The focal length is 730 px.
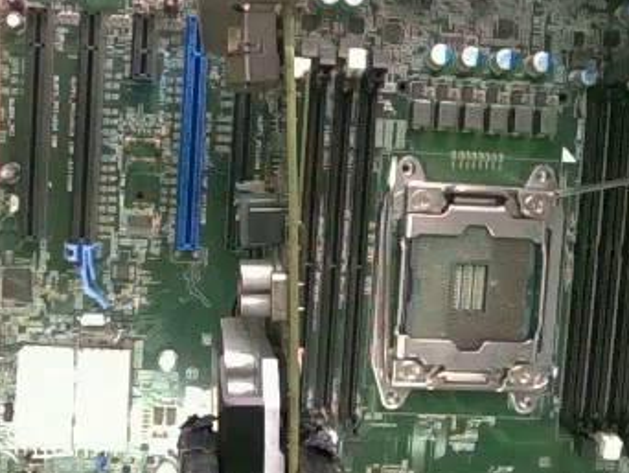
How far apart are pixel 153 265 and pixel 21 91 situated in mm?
86

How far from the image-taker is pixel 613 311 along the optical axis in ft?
1.041

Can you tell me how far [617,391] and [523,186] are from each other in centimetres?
9.3

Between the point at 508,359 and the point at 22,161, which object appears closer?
the point at 22,161

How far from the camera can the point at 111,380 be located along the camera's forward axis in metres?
0.281

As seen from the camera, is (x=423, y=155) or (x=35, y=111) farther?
(x=423, y=155)

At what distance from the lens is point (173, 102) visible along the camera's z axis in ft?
0.925

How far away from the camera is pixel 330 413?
29.9 centimetres

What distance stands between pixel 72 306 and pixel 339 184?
0.117 metres

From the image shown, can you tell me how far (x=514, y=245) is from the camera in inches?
12.09

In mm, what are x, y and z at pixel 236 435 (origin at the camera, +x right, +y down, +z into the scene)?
(-15, 37, 135)

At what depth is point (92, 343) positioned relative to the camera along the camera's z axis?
0.282 metres

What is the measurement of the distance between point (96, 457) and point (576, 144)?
233mm

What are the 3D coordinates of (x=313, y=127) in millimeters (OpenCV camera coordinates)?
(-1, -43, 287)

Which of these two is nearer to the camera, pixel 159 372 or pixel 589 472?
pixel 159 372

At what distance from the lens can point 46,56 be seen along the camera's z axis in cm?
26.9

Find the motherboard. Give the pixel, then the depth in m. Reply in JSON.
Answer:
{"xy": [76, 389], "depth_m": 0.280}

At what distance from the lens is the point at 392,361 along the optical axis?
0.302 m

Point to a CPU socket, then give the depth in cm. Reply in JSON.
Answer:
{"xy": [469, 265], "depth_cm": 30.5}
